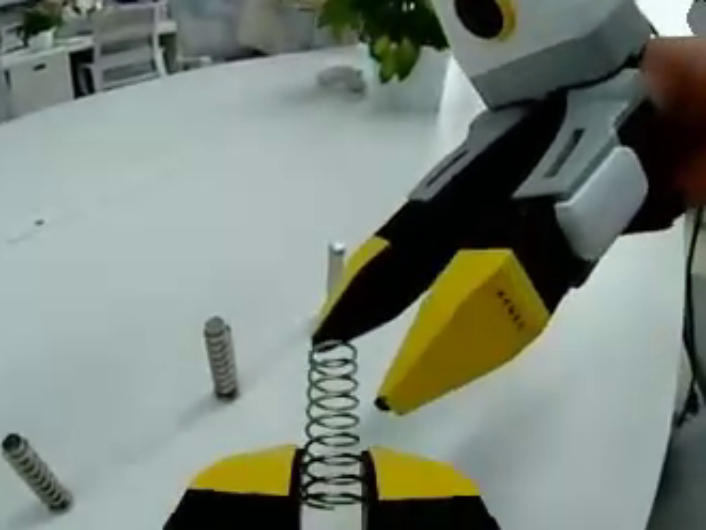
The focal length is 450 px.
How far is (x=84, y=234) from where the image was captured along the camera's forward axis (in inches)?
15.83

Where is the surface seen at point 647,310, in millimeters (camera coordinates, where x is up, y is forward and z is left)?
(-45, 345, -266)

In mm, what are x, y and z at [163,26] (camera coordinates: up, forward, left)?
(1570, 2501, 1251)

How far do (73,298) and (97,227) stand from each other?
11.9 centimetres

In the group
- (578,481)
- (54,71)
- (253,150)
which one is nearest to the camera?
(578,481)

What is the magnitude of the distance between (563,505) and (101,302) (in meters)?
0.352

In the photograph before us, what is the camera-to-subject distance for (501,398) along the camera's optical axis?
27.0 centimetres

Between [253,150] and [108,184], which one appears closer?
[108,184]

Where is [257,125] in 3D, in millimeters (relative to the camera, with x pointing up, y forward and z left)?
(229, 705, 156)

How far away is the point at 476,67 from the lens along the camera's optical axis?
17.0cm

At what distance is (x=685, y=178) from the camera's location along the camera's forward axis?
150mm

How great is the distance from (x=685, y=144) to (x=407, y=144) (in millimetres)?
533

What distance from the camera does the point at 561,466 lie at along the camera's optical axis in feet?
0.738

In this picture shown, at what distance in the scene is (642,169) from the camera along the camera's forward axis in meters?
0.124

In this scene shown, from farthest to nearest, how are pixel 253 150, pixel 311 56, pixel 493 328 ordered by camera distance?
pixel 311 56 → pixel 253 150 → pixel 493 328

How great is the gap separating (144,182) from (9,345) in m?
0.290

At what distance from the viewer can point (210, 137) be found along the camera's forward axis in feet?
2.105

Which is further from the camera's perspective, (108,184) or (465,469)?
(108,184)

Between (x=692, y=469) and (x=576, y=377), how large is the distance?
111mm

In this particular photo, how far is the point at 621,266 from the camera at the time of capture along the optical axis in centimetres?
40.4

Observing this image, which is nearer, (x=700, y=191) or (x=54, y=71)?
(x=700, y=191)

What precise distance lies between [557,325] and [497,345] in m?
0.245

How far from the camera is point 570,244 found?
0.116 m
